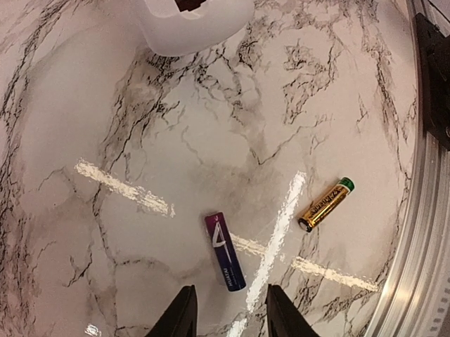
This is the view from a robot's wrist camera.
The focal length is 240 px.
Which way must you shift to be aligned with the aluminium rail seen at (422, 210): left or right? right
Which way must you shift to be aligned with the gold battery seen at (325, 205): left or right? right
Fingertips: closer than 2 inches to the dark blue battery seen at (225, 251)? yes
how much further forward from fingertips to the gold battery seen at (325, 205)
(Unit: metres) 0.048 metres
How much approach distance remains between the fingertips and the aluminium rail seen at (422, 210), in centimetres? 6.5 centimetres
